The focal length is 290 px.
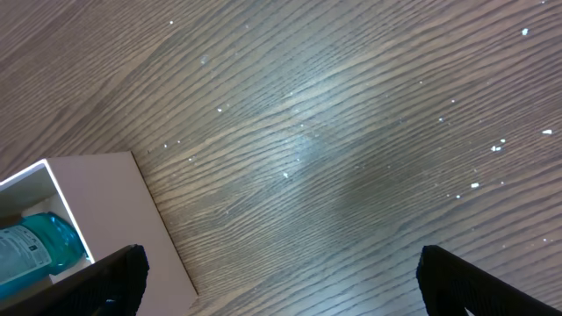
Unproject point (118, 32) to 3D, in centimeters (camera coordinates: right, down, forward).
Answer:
(-18.2, -14.2, 32.2)

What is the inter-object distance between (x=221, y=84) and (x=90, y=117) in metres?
0.169

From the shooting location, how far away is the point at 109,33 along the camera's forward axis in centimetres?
32.4

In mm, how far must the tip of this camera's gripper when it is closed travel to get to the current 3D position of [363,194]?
208

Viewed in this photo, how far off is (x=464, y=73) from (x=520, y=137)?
0.249 ft

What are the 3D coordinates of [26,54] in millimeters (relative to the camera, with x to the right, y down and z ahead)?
(-310, -126, 347)

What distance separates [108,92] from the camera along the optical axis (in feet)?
1.084

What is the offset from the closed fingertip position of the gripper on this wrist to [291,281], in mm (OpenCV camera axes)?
(15, 99, 211)

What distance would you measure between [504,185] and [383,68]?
155 mm

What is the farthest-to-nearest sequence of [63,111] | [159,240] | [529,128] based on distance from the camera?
[63,111] > [159,240] > [529,128]

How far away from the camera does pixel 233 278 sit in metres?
0.319

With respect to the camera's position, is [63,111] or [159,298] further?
[63,111]

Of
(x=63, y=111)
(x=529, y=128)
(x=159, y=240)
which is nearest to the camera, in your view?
(x=529, y=128)

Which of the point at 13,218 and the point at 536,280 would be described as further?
the point at 13,218

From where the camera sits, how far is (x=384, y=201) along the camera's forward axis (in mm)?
282

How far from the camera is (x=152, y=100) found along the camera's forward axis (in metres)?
0.321

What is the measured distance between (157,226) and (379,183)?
242 millimetres

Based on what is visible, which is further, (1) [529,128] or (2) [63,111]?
(2) [63,111]

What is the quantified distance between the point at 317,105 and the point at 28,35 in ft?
1.188

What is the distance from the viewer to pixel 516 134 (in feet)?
0.838

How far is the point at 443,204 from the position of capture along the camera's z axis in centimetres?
27.1

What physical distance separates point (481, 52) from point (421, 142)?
0.095 meters

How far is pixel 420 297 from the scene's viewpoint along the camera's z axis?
0.925 feet

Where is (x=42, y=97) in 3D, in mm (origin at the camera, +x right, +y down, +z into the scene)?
(-291, -73, 348)

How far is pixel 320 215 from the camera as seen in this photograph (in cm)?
29.5

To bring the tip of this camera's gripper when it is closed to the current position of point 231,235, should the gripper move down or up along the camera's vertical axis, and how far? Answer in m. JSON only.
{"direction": "down", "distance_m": 0.052}

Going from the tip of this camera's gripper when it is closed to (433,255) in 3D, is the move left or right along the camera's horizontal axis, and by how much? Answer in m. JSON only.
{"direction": "right", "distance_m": 0.047}
